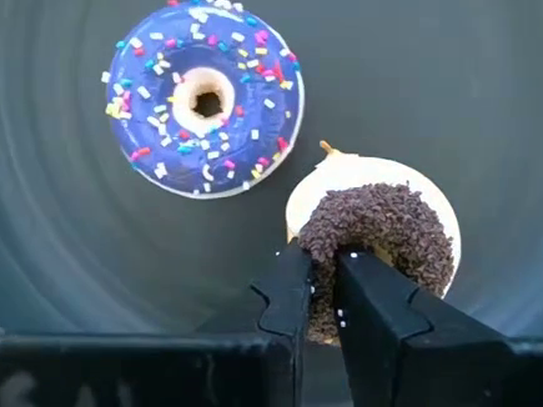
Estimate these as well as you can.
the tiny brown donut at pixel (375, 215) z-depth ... 10 cm
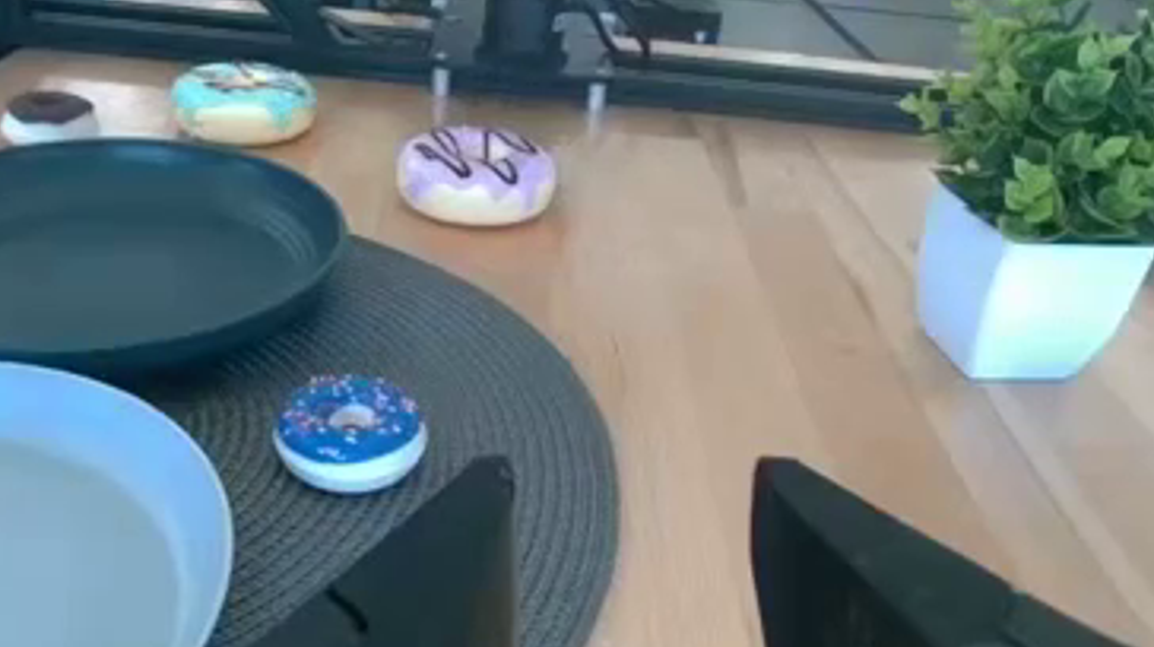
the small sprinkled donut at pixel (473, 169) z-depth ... 52 cm
